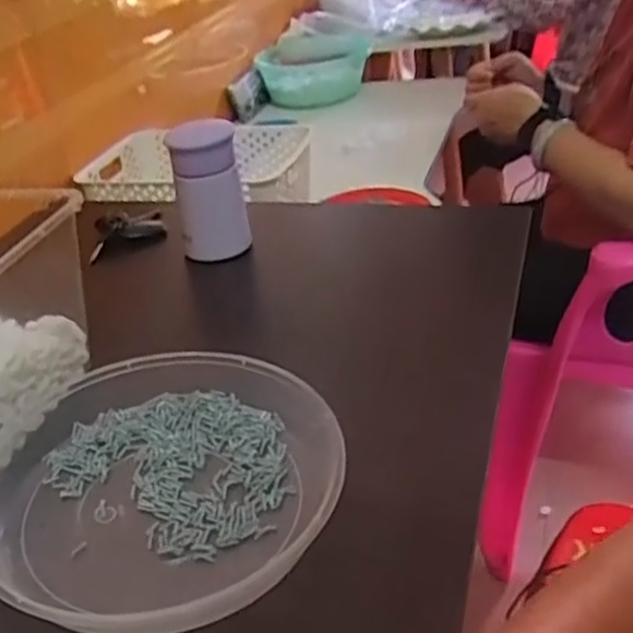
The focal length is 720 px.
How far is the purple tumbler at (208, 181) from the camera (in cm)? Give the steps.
Endpoints: (196, 120), (220, 262)
Real size ≈ 14.7 cm
Size in pixels = √((220 − 196)² + (262 − 120)²) = 144 px
Depth = focal length × real size ÷ size in pixels = 720 × 14.7 ÷ 144 = 73.5 cm
